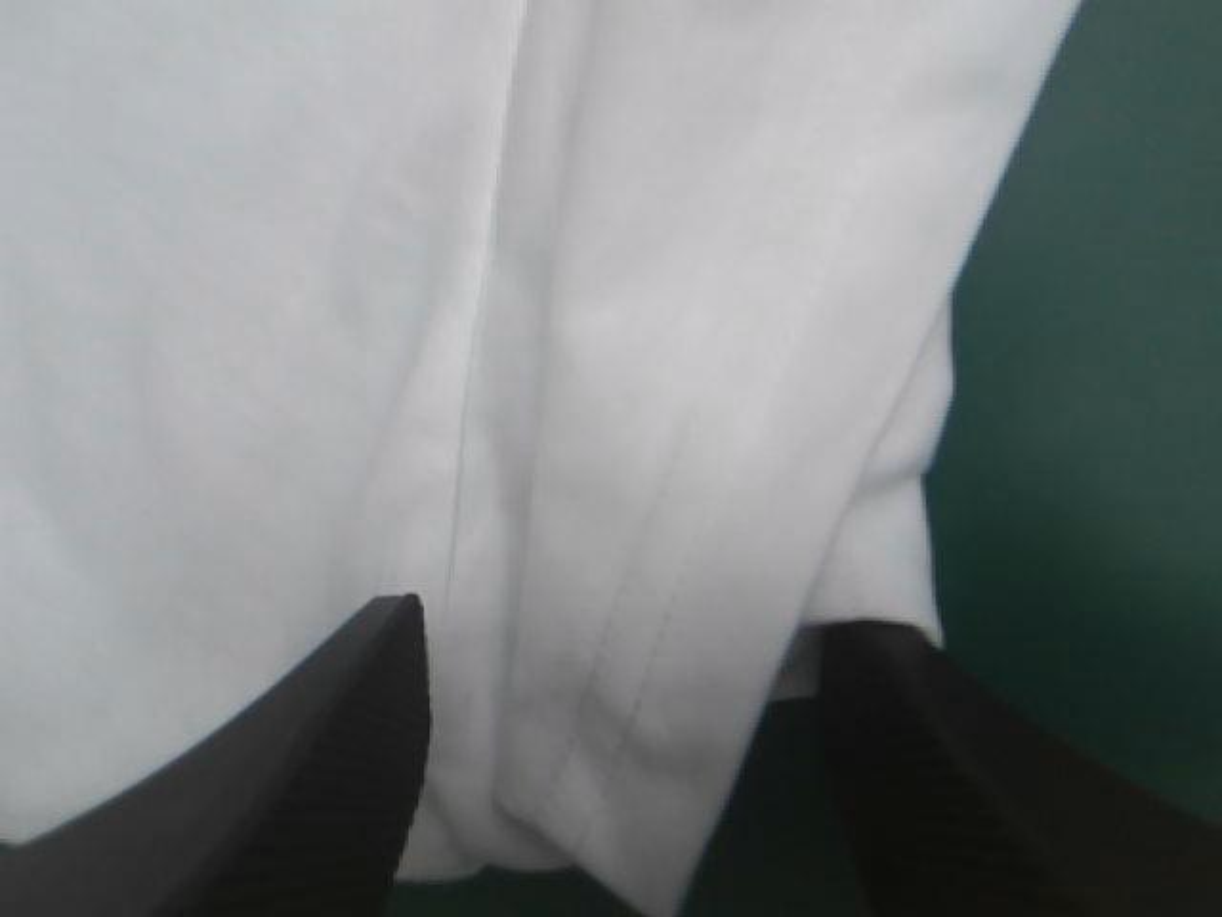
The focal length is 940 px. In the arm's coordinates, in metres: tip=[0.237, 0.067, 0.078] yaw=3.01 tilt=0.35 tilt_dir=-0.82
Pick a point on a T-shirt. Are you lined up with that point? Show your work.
T-shirt: pixel (631, 480)
Spot straight below the gripper: (619, 662)
Error right in the image ≈ 0.003 m
Error up in the image ≈ 0.026 m
Image right, in the arm's axes = (cos(yaw), sin(yaw)) = (cos(3.01), sin(3.01)) = (-0.991, 0.131)
Image up, in the arm's axes = (-sin(yaw), cos(yaw)) = (-0.131, -0.991)
Move = error right × image right + error up × image up = 0.003 × (-0.991, 0.131) + 0.026 × (-0.131, -0.991) = (-0.006, -0.025) m
Target = tip + move = (0.237, 0.067) + (-0.006, -0.025) = (0.231, 0.042) m
Distance to move = √((-0.006)² + (-0.025)²) = 0.026 m
Lined up (within 0.02 m)? 0.026 ≥ 0.02, so no
